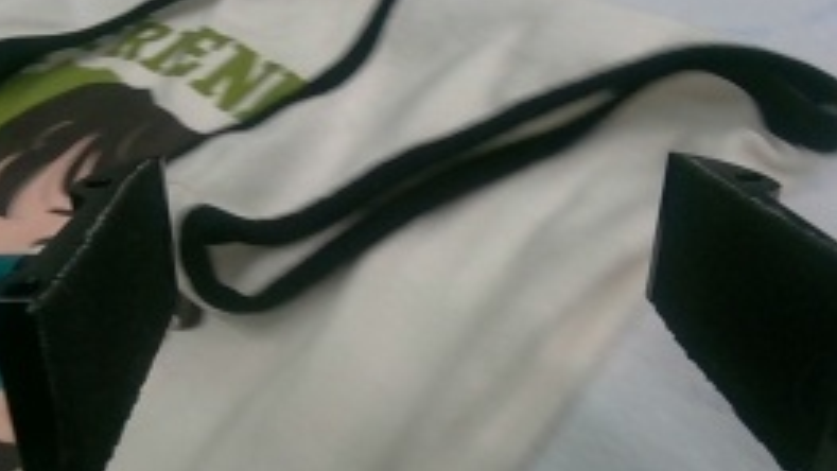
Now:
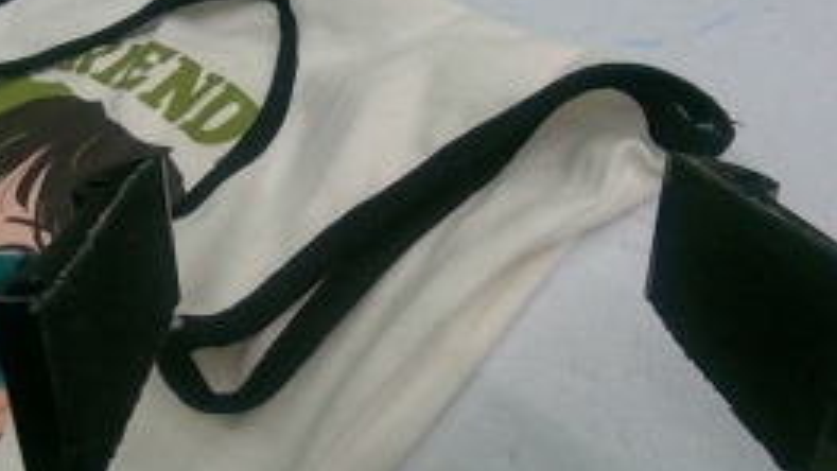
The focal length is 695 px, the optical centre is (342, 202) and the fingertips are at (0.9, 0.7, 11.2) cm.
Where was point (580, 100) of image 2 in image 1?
[672, 85]
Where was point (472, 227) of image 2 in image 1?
[567, 229]
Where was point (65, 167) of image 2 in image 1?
[112, 155]
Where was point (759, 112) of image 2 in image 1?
out of view
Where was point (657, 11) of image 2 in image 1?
out of view
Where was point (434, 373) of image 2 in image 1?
[530, 397]
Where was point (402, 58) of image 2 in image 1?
[470, 40]
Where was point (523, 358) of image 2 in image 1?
[628, 379]
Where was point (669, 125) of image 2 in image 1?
[785, 111]
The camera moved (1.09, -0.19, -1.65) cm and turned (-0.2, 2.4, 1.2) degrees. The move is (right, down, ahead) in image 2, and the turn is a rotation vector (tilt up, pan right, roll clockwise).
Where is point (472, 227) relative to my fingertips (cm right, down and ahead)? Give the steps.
Match in image 1: (567, 229)
Lens distortion: small
Corrected for the turn = (567, 229) rotated by (0.2, -2.4, -1.2) degrees = (536, 222)
Disparity in x = 536 - 472 = 64 px
Pixels from centre = 536 - 342 = 194 px
Depth = (focal length × move right - pixels from centre × move ahead) / disparity = (695 × 1.09 - 194 × (-1.65)) / 64 = (757.55 - (-320.1)) / 64 = 1077.65 / 64 = 16.8 cm
Right of the camera = (x - centre x) × depth / focal length = (472 - 342) × 16.8 / 695 = 3.1 cm
Down from the camera = (y - centre y) × depth / focal length = (227 - 202) × 16.8 / 695 = 0.6 cm
From the fingertips = (right, down, depth) - fingertips = (3.1, 0.6, 16.8) - (0.9, 0.7, 11.2) = (2.2, -0.1, 5.6) cm
Between the fingers? no
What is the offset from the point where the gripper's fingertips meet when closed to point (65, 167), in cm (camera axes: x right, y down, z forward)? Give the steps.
Match in image 1: (112, 155)
Lens distortion: small, but the point shifts too little to triangulate reliably
Depth ≈ 22.5 cm
Right of the camera = (x - centre x) × depth / focal length = (65 - 342) × 22.5 / 695 = -9.0 cm
Down from the camera = (y - centre y) × depth / focal length = (167 - 202) × 22.5 / 695 = -1.1 cm
From the fingertips = (right, down, depth) - fingertips = (-9.0, -1.1, 22.5) - (0.9, 0.7, 11.2) = (-9.9, -1.8, 11.3) cm
Between the fingers? no
